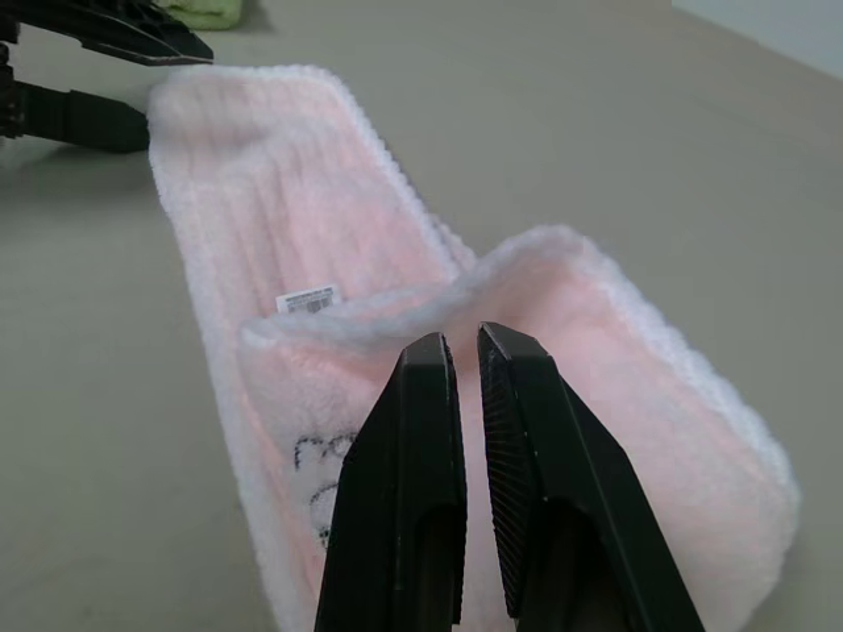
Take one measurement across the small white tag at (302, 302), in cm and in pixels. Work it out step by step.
Real size ≈ 2.3 cm
Edge pixels: (277, 307), (338, 296)
Size in the image = √((338 − 277)² + (307 − 296)²) = 62 px
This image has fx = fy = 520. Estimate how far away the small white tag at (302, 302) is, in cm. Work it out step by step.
Distance = focal length × real size / size in the image = 520 × 2.3 / 62 = 19.3 cm
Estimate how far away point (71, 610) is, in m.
0.12
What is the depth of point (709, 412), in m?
0.14
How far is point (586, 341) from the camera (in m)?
0.15
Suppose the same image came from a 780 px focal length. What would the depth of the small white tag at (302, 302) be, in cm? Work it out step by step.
Distance = focal length × real size / size in the image = 780 × 2.3 / 62 = 28.9 cm
